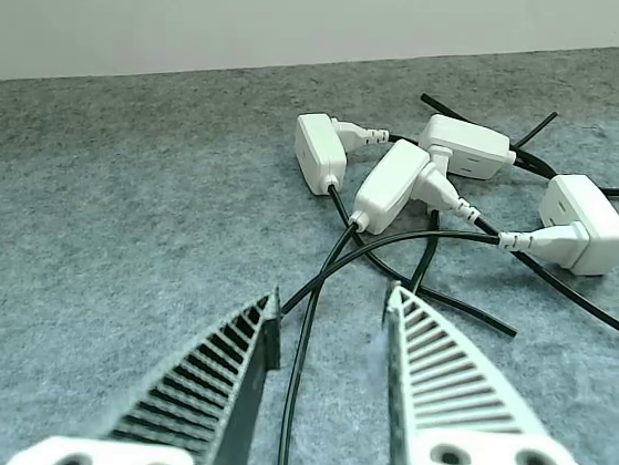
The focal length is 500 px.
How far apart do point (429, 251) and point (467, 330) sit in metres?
0.051

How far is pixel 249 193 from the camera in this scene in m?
0.335

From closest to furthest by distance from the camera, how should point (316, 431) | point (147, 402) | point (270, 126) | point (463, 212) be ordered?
point (147, 402) → point (316, 431) → point (463, 212) → point (270, 126)

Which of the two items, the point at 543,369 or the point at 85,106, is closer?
the point at 543,369

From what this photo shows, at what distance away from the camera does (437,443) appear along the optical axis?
0.253ft

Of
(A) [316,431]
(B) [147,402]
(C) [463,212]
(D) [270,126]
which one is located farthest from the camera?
(D) [270,126]

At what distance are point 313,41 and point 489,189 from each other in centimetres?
22.3

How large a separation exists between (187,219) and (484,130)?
20.0cm

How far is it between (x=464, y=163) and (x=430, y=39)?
186 mm

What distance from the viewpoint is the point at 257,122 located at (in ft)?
1.329

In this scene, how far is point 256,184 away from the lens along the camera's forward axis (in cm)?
34.2

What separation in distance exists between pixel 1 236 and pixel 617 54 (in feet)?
1.705

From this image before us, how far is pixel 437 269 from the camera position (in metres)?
0.274

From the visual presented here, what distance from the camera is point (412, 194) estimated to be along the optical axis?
30.0cm

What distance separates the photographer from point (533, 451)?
0.250 ft

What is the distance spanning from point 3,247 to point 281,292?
0.178 meters

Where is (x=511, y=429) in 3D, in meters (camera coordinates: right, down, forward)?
(0.033, 0.033, 0.083)

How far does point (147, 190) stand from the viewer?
343mm

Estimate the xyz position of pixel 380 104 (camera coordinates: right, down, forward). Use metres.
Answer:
(0.059, -0.106, 0.414)

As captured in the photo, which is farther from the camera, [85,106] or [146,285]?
[85,106]

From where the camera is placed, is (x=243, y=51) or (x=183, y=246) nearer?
(x=183, y=246)

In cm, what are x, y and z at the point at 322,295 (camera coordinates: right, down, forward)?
(0.7, 3.3, 26.5)

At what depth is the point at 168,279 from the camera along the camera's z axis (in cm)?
28.0
